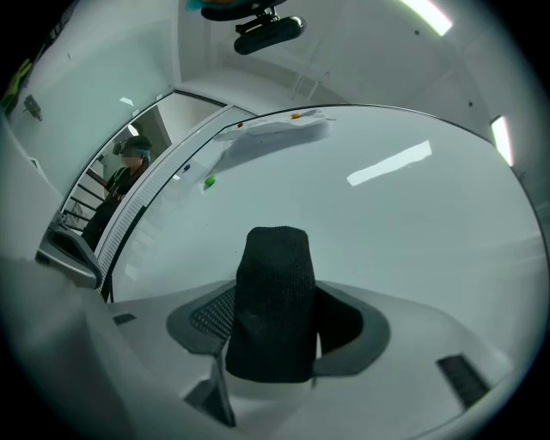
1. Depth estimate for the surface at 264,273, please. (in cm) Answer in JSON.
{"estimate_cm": 9.5}
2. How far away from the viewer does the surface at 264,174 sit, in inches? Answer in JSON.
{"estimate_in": 8.3}
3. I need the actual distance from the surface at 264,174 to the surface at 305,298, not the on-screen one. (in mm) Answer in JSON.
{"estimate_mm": 187}
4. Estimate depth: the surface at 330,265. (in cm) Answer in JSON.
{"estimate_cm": 10.6}
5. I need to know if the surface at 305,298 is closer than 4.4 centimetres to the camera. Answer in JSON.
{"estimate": false}
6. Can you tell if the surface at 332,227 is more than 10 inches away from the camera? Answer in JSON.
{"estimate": false}
